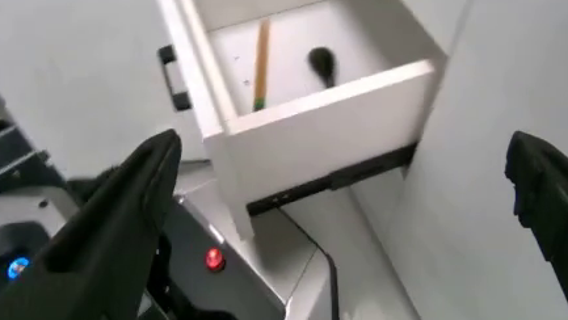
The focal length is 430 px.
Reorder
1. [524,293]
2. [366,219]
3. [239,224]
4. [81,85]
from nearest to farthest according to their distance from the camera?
[524,293] → [239,224] → [366,219] → [81,85]

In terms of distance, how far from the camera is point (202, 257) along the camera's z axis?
0.62m

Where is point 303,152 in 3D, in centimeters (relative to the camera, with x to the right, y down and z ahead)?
(2.1, -0.8, 45.4)

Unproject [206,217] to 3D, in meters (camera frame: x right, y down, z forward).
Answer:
(-0.114, 0.085, 0.646)

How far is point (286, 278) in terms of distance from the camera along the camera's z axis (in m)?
0.59

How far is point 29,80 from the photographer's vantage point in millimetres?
1148

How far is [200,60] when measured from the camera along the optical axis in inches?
16.68

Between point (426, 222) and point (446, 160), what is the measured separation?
0.403 feet

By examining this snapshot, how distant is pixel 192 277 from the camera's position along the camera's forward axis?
61.2 centimetres

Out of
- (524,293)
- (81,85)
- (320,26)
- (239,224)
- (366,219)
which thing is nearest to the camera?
(524,293)

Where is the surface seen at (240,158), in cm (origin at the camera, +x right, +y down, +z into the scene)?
(-4.2, -0.2, 42.1)

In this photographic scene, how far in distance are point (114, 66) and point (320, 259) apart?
803mm

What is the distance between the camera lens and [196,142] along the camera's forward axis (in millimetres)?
963

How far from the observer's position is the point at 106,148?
1023 millimetres

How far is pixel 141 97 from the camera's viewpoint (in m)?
1.07

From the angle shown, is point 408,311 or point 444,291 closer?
point 444,291

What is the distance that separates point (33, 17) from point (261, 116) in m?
1.15

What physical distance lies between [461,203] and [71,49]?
110.5cm

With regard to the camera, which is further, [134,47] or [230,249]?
[134,47]

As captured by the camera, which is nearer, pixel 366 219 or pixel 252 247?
pixel 252 247

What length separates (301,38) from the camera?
0.63m

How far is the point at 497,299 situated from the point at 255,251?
32.0cm

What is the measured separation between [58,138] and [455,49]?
0.99 metres
